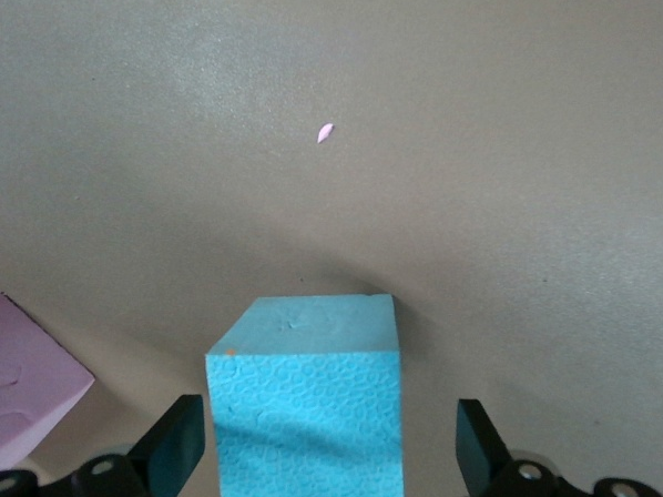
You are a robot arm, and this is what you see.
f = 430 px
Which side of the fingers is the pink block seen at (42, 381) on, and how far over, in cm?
12.3 cm left.
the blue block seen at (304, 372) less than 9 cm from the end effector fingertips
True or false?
True.
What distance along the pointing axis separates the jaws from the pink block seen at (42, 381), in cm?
1.6 cm.
